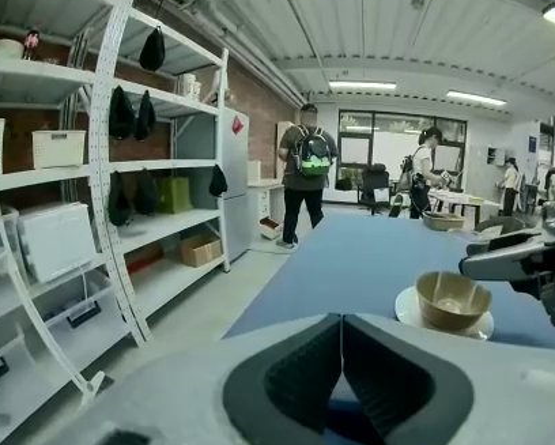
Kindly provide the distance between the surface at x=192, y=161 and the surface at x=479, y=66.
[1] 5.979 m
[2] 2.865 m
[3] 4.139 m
3
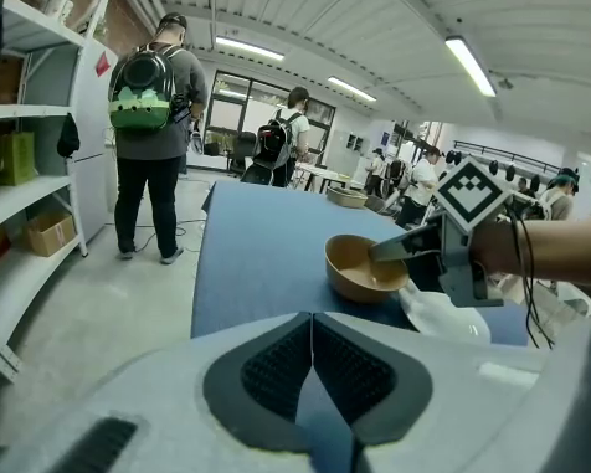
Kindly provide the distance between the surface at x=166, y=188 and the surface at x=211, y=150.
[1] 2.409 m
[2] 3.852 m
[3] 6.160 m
2
